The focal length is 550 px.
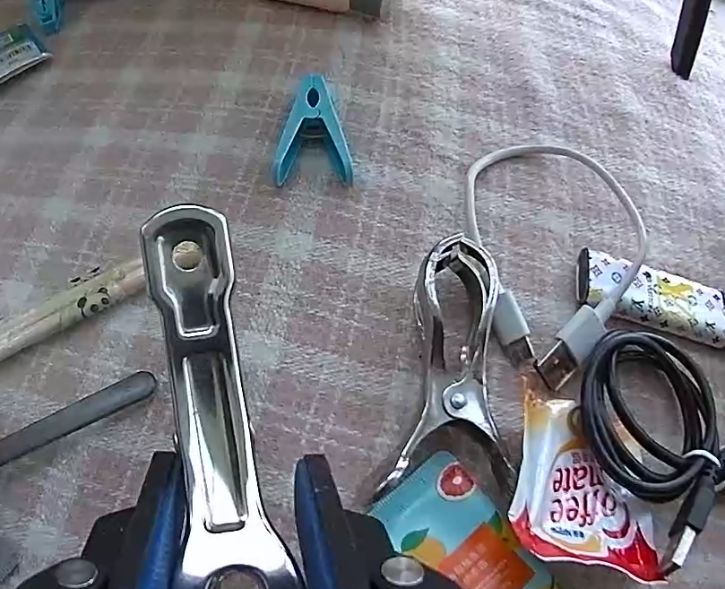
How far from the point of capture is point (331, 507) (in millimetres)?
97

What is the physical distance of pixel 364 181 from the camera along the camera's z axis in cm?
20.5

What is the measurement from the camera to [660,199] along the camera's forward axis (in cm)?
21.3

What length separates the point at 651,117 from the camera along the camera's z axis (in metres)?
0.24

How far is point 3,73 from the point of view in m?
0.22

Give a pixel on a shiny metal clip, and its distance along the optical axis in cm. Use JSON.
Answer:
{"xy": [206, 410], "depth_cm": 10.3}

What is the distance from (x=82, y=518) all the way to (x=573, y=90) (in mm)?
269

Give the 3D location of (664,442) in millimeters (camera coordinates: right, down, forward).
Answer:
(107, 47, 165)

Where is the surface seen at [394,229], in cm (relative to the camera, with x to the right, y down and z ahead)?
(1.2, -2.3, 19.6)

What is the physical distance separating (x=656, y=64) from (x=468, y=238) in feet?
0.60

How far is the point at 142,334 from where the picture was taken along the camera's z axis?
6.75 inches

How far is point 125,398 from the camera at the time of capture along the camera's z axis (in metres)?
0.16

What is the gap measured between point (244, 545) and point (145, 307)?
108 mm

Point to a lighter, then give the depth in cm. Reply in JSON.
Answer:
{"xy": [668, 302], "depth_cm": 17.8}

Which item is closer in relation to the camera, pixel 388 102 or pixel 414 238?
pixel 414 238

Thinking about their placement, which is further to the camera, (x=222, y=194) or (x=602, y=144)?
(x=602, y=144)

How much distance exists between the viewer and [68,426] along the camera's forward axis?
6.05 inches

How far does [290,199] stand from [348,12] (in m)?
0.12

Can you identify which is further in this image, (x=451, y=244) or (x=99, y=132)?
(x=99, y=132)
